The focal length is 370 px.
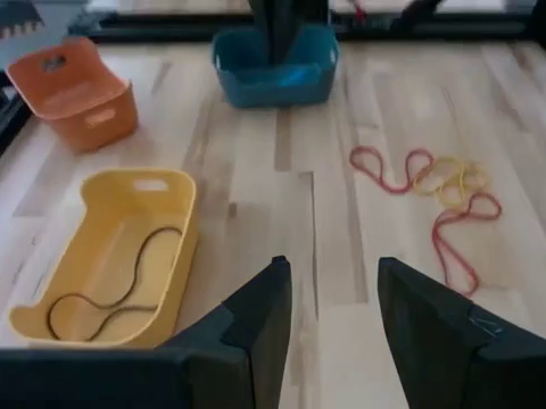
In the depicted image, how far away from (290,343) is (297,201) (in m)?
0.144

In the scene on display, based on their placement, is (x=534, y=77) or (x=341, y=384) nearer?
(x=341, y=384)

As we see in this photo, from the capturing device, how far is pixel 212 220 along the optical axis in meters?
0.370

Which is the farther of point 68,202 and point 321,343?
point 68,202

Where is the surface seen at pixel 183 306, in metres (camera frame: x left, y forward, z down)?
(0.074, 0.315, 0.086)

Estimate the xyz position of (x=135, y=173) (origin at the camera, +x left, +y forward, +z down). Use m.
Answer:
(0.121, 0.338, -0.028)

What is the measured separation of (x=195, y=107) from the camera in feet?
1.602

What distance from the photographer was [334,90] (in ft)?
1.630

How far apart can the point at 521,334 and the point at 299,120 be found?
41.9 cm

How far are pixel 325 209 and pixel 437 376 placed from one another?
0.303 metres

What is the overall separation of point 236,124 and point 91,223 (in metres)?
0.205

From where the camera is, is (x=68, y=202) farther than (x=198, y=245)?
Yes

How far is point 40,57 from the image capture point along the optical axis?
48.0cm

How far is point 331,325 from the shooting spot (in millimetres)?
294

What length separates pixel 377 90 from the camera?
0.492 metres

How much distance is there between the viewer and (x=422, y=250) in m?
0.331

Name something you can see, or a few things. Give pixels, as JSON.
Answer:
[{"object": "dark band", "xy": [115, 305]}]

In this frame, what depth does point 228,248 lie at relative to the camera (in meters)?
0.348
